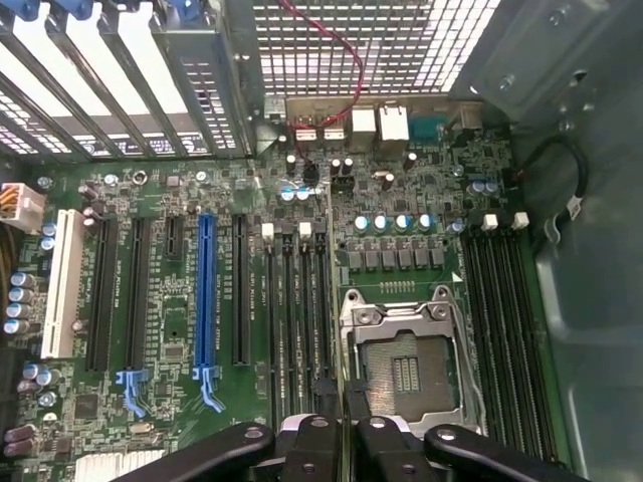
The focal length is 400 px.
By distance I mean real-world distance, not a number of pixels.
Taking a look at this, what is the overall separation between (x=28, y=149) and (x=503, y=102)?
28.1cm

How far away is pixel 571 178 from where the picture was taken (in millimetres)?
216

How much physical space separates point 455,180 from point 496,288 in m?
0.076

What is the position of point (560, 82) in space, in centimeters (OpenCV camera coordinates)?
(11.7, -8.0, 19.1)

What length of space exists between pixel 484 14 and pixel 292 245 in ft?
0.505

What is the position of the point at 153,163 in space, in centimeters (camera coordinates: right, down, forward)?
(-11.0, -5.4, 25.8)

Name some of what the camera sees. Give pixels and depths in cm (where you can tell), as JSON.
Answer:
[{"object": "ram", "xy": [347, 428]}, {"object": "square silver metal processor socket", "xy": [402, 366], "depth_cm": 23.0}]

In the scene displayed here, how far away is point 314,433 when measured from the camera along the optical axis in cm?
9.5

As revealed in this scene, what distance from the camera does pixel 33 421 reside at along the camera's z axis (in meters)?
0.215

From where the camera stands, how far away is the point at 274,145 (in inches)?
10.38

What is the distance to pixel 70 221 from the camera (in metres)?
0.232

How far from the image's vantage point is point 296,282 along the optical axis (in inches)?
9.42

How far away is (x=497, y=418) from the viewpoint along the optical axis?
0.224 meters

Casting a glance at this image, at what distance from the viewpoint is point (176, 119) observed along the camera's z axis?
0.717 feet

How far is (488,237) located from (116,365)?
0.776 feet

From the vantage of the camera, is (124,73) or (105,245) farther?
(105,245)

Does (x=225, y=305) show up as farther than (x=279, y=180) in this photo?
No

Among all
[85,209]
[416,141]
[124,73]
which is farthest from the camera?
[416,141]
